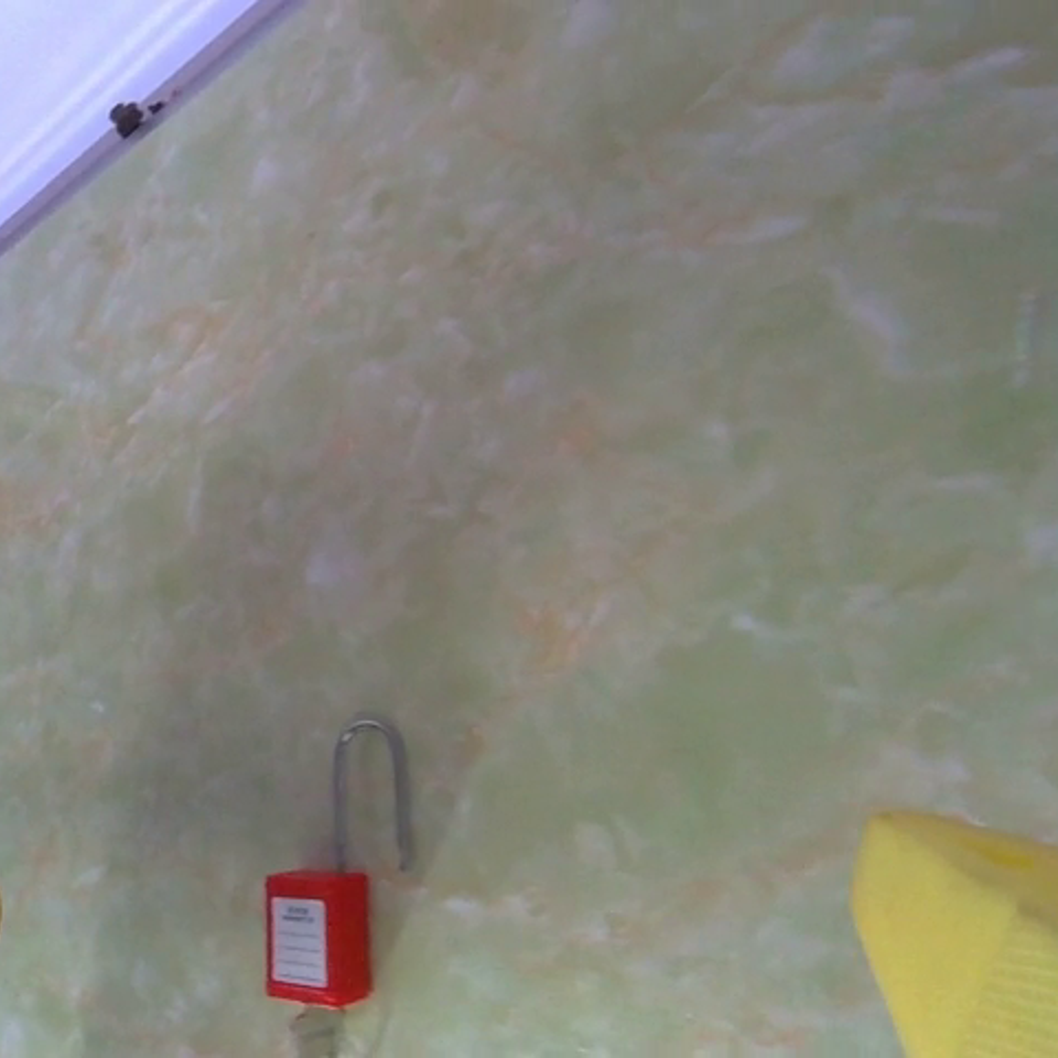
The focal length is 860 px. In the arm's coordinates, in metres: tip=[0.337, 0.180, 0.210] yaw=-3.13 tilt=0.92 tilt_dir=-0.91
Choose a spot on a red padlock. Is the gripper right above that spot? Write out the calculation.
Red padlock: at (318, 909)
Going straight down, the gripper lands at: (857, 786)
Gap right in the picture ≈ -0.188 m
Gap up in the picture ≈ -0.044 m
Picture right, in the arm's axes = (cos(yaw), sin(yaw)) = (cos(-3.13), sin(-3.13)) = (-1.000, -0.012)
Picture up, in the arm's axes = (-sin(yaw), cos(yaw)) = (0.012, -1.000)
Move = gap right · picture right + gap up · picture up = -0.188 · (-1.000, -0.012) + (-0.044) · (0.012, -1.000) = (0.187, 0.046) m
Goal = tip + move = (0.337, 0.180) + (0.187, 0.046) = (0.524, 0.226) m
Length of the move = √(0.187² + 0.046²) = 0.193 m
Lined up (within 0.02 m)? 0.193 ≥ 0.02, so no
